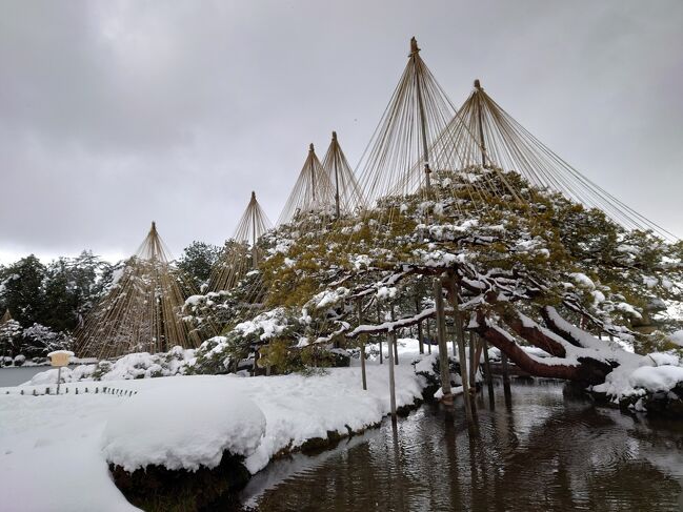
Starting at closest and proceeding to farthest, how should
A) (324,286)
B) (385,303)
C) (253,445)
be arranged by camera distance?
1. (253,445)
2. (324,286)
3. (385,303)

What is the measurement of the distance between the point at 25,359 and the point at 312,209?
23891 mm

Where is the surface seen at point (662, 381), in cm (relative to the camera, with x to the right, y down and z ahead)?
(805, 314, 907)

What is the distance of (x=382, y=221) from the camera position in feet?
27.2

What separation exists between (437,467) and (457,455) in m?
0.80

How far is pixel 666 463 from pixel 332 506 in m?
5.33

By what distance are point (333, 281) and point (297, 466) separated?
4.54 meters

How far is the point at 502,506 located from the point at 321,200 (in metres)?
9.22

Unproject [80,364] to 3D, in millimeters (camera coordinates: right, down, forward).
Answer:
(-12449, 5166, 17202)

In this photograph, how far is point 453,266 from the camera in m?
8.57

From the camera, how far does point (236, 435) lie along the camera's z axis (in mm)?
5080

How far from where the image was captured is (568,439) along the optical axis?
24.1ft

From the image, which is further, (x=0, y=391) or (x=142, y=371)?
(x=142, y=371)

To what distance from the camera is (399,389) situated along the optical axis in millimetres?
12144

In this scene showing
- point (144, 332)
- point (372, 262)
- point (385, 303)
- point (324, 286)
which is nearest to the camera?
point (372, 262)

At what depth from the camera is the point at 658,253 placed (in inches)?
326

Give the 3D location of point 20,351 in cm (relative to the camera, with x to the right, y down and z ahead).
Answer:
(-2087, 622, 2344)

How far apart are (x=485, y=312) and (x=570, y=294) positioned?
90.1 inches

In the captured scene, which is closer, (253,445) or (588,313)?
(253,445)

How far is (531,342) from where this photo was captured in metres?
12.2

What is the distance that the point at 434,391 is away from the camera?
13670mm

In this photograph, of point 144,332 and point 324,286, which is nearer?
point 324,286

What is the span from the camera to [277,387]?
976cm
